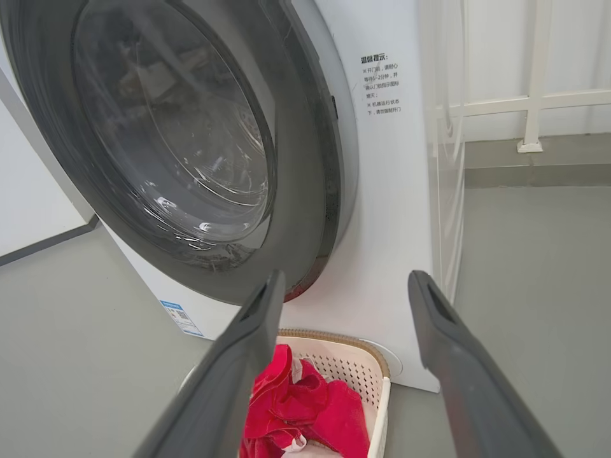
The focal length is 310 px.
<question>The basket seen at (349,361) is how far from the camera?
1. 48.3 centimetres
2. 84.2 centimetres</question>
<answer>1</answer>
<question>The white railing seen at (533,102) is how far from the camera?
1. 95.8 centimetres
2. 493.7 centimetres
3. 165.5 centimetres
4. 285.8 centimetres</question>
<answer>1</answer>
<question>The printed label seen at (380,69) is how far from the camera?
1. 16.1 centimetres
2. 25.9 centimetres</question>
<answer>2</answer>
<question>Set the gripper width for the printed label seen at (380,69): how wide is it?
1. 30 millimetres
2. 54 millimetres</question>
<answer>1</answer>
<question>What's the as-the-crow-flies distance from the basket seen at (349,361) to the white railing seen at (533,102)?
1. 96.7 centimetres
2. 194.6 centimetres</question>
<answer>1</answer>
